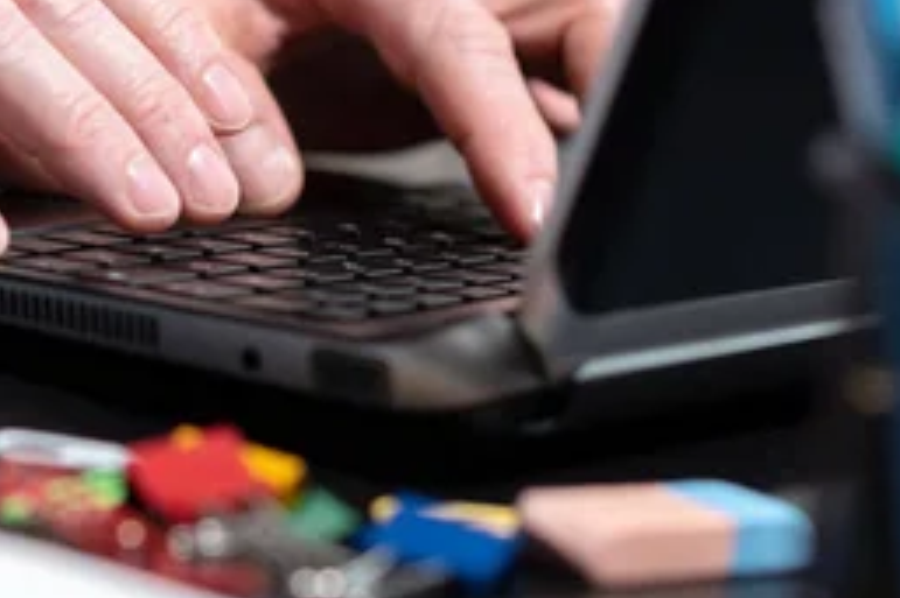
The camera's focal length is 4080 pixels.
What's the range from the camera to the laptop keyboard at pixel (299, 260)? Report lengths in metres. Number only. 0.931
